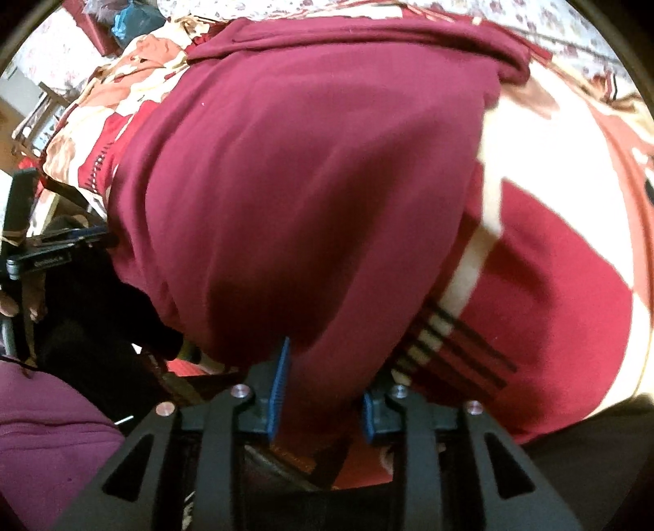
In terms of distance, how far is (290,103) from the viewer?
120 mm

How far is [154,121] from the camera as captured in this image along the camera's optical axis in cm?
19.1

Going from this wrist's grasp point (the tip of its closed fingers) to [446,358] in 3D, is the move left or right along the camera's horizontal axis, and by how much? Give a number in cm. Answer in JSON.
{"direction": "right", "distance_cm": 5.9}

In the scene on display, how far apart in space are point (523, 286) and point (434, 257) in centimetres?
4.7

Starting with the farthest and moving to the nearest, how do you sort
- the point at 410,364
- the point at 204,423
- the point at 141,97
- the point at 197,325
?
the point at 141,97 → the point at 197,325 → the point at 410,364 → the point at 204,423

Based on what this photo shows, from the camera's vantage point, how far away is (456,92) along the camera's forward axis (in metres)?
0.087

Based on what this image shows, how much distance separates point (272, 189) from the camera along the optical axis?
0.118 meters

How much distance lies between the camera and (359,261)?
9.9 cm

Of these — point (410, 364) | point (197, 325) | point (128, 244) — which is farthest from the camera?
point (128, 244)

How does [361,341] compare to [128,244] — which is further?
[128,244]

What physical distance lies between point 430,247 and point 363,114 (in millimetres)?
72

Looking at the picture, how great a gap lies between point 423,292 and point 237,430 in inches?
3.13

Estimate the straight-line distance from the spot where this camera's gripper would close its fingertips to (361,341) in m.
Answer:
0.043

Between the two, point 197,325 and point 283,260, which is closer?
point 283,260

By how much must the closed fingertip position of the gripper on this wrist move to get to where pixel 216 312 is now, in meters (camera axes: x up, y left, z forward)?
(0.016, 0.062, 0.015)

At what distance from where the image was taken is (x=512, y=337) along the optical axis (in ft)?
0.271

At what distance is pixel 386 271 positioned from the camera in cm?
8.9

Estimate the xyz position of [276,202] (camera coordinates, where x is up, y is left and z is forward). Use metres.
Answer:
(0.037, 0.019, 0.117)

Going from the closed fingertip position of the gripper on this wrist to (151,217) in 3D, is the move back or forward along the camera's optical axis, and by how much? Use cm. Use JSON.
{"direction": "forward", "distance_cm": 3.6}

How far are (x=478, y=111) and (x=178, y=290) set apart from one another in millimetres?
216

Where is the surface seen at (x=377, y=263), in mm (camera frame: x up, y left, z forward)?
(6, -23, 92)

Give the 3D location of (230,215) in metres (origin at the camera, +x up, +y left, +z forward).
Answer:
(0.035, 0.047, 0.128)

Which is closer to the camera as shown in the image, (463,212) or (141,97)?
(463,212)

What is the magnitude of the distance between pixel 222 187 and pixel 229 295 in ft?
0.205

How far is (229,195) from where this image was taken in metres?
0.128

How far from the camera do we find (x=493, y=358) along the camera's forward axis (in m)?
0.088

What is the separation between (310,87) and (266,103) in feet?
0.097
